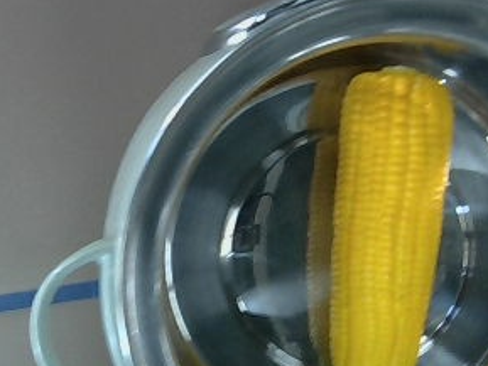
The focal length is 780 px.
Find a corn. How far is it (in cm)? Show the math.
Location: (395, 132)
Edge pixels: (331, 252), (437, 260)
Size in the image = √((437 - 331)² + (260 - 252)²) = 106 px
Real size ≈ 4.8 cm
Depth = focal length × real size / size in the image = 780 × 4.8 / 106 = 35.3 cm
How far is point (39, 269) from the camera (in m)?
0.44
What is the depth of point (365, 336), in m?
0.36
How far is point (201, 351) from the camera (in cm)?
39.6
